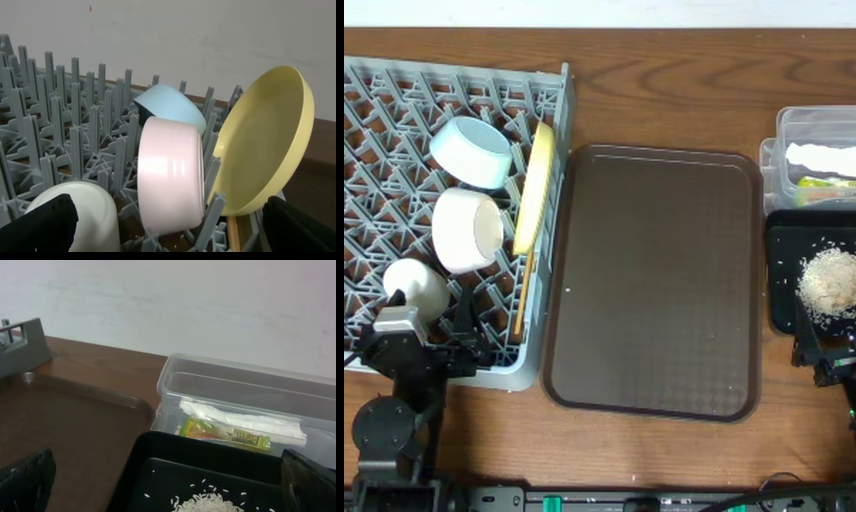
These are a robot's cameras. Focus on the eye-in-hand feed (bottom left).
Depth of the tub located at (264, 393) from the viewer? (in centimeters) Return JSON.
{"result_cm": 38.2}

Report the depth value at the spot at pixel (226, 454). (in centimeters) Return JSON.
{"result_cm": 29.0}

Looking at this photo, what's the depth of the spot at pixel (259, 424)? (in centimeters) Return JSON.
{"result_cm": 32.8}

